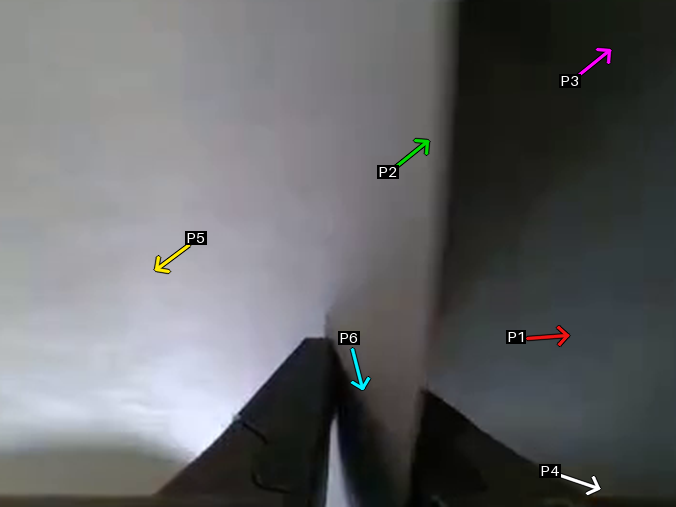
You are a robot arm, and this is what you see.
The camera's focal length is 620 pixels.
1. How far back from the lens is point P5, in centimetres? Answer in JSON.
{"value_cm": 15.9}
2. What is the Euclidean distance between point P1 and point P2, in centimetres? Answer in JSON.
{"value_cm": 5.4}
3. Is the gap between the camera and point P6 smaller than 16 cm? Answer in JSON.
{"value": true}
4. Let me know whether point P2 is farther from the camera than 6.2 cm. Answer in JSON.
{"value": true}
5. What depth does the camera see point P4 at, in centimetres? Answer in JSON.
{"value_cm": 16.4}
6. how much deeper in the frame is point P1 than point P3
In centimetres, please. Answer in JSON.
{"value_cm": 3.4}
